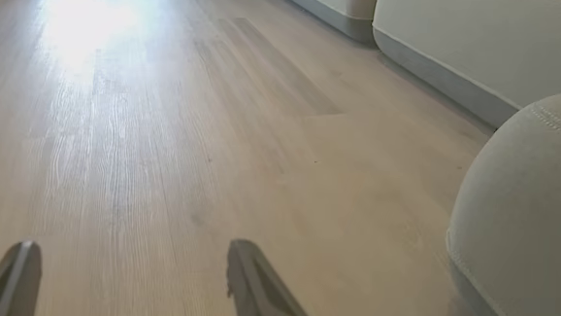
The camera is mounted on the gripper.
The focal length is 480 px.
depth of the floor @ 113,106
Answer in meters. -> 1.411 m
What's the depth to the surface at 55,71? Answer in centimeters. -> 168.2 cm
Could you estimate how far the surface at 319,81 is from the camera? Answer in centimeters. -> 164.4 cm
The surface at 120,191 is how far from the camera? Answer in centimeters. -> 101.4 cm
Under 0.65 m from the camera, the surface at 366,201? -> No
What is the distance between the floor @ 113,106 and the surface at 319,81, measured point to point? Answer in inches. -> 26.4 in
